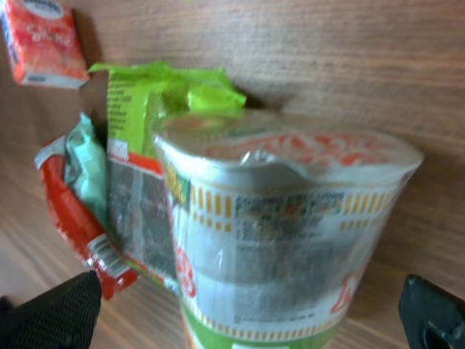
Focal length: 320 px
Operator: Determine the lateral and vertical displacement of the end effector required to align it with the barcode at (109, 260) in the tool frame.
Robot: left: 4.0 inches / down: 3.2 inches
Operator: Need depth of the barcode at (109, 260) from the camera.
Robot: 8.9 inches
